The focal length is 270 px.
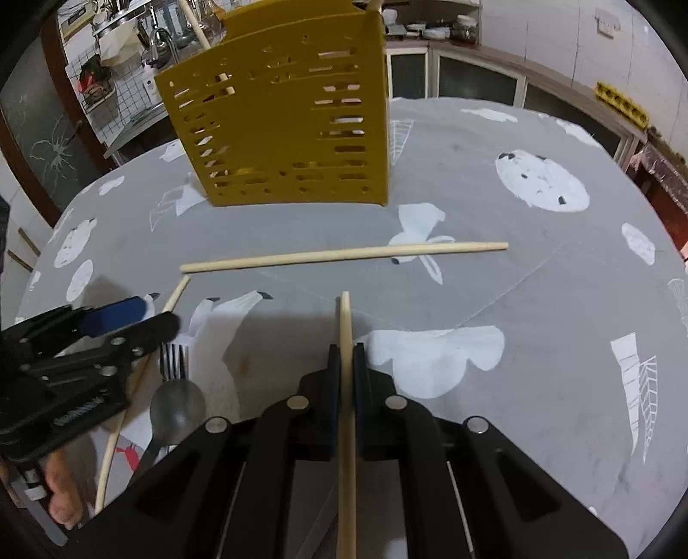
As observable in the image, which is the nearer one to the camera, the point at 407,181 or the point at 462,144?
the point at 407,181

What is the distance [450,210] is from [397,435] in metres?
0.152

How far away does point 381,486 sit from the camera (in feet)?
0.295

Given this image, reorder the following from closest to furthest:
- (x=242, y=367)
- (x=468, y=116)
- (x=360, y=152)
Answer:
(x=242, y=367) < (x=360, y=152) < (x=468, y=116)

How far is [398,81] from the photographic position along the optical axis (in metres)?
1.028

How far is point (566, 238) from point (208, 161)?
0.917 feet

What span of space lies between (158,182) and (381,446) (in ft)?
1.169

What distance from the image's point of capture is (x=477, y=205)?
6.69 inches

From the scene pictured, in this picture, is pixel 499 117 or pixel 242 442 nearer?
pixel 242 442

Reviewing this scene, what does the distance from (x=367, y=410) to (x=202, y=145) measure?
7.76 inches

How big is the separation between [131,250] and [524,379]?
1.067 ft

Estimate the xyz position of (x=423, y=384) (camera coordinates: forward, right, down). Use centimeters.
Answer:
(11.4, 3.7, 4.8)

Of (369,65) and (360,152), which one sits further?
(360,152)

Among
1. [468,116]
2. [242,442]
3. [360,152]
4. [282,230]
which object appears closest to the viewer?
[242,442]

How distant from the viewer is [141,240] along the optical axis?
202 millimetres

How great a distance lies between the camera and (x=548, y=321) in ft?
0.389

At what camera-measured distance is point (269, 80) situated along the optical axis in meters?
0.115

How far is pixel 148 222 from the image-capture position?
214 mm

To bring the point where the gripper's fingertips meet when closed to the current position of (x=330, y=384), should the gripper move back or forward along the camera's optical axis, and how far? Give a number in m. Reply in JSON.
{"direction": "back", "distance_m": 0.042}

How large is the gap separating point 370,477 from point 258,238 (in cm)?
16.1

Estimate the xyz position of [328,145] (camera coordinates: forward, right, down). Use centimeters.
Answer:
(15.1, -1.0, -8.5)

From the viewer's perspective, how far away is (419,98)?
1.156 m

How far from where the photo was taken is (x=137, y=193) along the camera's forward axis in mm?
257

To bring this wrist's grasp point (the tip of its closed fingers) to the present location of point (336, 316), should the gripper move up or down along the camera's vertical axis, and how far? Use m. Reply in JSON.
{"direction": "up", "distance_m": 0.019}

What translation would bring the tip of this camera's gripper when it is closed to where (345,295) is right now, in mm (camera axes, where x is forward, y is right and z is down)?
(12, -1, -30)

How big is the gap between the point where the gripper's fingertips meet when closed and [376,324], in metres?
0.022

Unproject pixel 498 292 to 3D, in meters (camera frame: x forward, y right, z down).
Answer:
(0.133, 0.088, 0.006)
